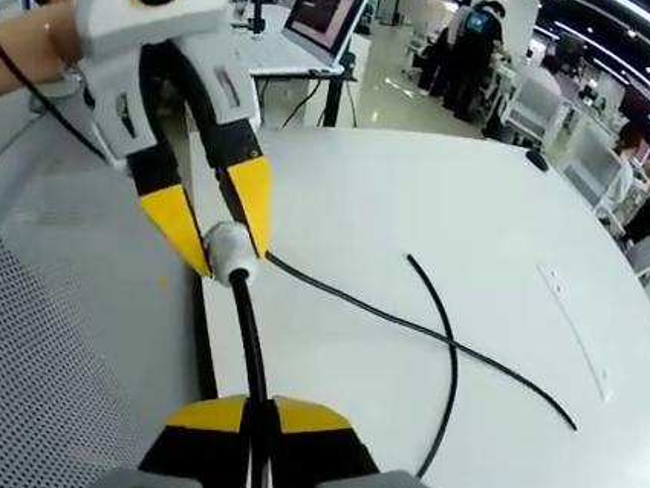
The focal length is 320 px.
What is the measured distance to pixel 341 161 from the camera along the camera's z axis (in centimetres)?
60.4

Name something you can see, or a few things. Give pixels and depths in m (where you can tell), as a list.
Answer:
- gland (230, 253): 0.135 m
- cable (248, 329)

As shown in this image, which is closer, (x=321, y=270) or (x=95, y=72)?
(x=95, y=72)

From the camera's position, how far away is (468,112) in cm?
353.7

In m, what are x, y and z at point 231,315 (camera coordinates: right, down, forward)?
(-0.100, 0.078, 0.334)

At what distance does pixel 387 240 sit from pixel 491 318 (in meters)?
0.194

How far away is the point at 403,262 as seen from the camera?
0.449m

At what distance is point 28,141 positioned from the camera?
5.97 inches

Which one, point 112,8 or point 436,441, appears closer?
point 112,8

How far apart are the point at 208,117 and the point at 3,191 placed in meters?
0.148

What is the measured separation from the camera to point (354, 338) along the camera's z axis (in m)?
0.349

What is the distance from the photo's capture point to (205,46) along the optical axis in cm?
14.1

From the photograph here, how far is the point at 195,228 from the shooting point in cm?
13.8

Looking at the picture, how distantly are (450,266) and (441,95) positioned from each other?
4.147 meters

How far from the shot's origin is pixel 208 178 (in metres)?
0.492

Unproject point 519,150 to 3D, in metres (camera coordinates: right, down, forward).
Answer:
(0.709, -0.330, 0.977)

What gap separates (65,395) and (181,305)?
0.643ft

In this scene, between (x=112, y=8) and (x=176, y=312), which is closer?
(x=112, y=8)
